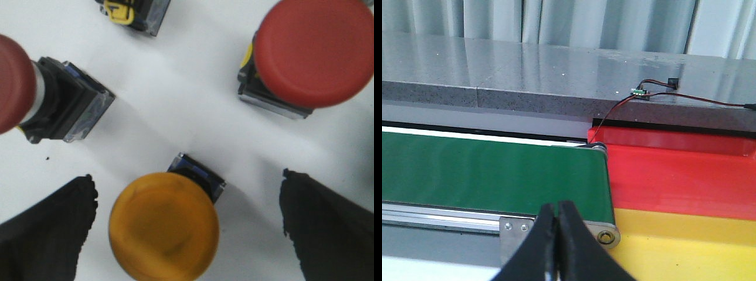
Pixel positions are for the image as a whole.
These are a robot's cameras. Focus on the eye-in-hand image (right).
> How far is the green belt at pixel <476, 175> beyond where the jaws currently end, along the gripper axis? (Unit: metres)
0.217 metres
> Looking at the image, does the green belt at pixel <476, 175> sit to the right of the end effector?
Nope
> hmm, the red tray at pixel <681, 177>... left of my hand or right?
Right
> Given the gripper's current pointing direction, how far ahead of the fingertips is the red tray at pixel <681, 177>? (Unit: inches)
13.8 inches
